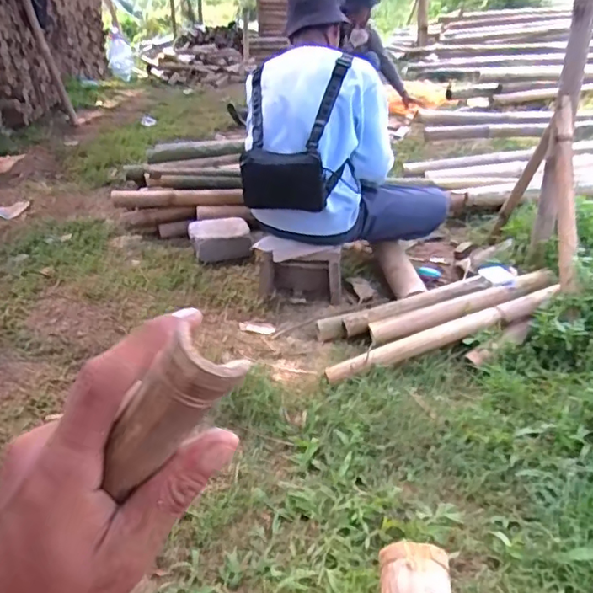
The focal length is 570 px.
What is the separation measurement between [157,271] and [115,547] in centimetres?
183.6

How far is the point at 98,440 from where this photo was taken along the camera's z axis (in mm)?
237

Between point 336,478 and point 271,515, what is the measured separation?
0.137 metres

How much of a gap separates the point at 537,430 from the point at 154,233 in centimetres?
161.9

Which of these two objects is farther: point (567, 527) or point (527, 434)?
point (527, 434)

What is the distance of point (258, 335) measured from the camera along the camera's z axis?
1.620 metres

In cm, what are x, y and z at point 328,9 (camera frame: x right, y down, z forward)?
(9.7, -87.9, 175.7)

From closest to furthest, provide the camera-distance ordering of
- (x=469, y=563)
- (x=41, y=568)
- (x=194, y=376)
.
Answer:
1. (x=194, y=376)
2. (x=41, y=568)
3. (x=469, y=563)

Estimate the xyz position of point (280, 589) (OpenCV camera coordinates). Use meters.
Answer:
(-0.024, 0.456, 0.892)

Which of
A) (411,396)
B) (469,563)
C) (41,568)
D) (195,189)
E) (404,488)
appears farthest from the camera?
(195,189)

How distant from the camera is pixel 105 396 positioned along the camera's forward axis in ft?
0.771

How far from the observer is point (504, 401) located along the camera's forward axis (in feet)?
4.073

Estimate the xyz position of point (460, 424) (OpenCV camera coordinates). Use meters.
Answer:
(0.342, 0.268, 1.197)

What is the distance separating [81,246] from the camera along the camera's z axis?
2.252 m

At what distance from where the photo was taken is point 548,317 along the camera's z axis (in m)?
1.343

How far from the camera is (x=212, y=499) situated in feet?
3.493

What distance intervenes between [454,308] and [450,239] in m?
0.750

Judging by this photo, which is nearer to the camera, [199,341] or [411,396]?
[411,396]

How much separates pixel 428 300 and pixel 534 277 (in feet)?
1.170

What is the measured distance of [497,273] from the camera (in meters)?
1.643

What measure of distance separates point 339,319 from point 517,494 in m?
0.664

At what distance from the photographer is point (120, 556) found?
244 mm

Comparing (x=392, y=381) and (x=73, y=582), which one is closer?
(x=73, y=582)
